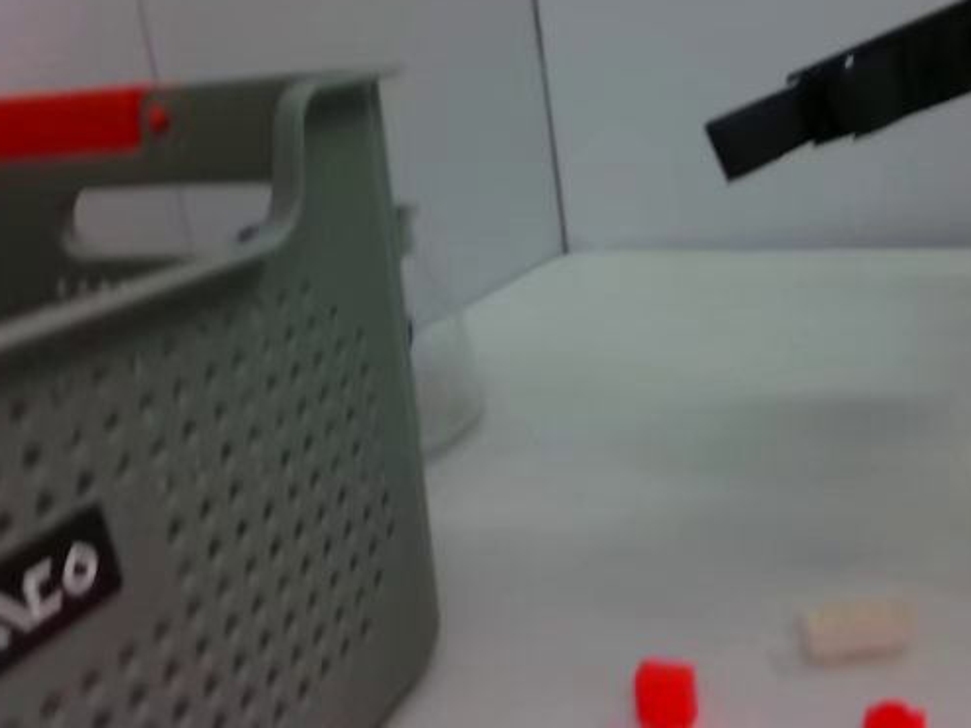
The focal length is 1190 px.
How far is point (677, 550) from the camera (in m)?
0.452
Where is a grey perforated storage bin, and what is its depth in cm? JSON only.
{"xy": [187, 530], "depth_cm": 27.6}
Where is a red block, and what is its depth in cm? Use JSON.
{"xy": [654, 697], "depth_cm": 34.2}
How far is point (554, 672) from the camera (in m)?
0.380
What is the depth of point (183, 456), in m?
0.275
